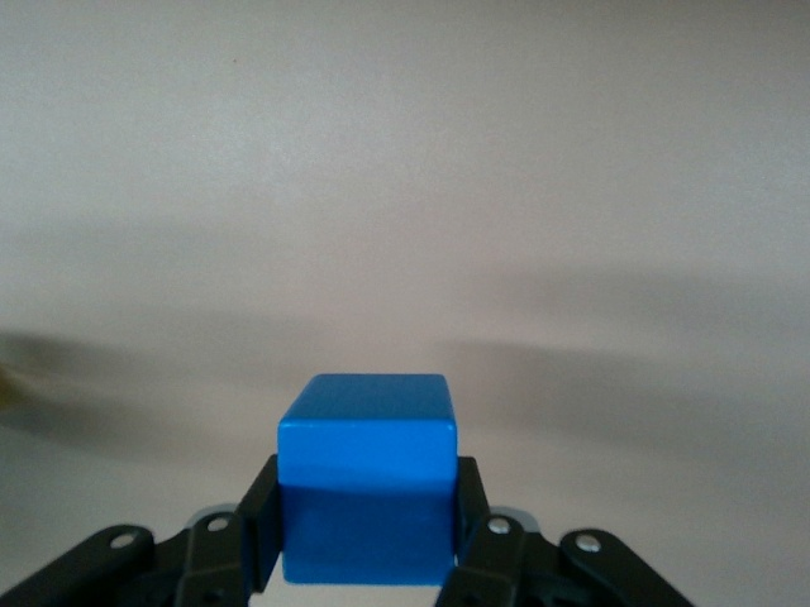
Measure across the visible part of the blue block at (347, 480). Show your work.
True span ≈ 4.8 cm
Opposite edges: (279, 480), (456, 480)
Span in the image = 456 − 279 = 177 px
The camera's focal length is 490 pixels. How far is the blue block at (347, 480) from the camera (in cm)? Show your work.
Depth = focal length × true span ÷ span in the image = 490 × 4.8 ÷ 177 = 13.3 cm
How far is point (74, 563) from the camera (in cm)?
9.8
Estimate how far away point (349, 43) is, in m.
0.30
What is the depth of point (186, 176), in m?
0.34
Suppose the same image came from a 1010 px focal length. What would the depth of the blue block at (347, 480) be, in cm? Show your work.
Depth = focal length × true span ÷ span in the image = 1010 × 4.8 ÷ 177 = 27.4 cm
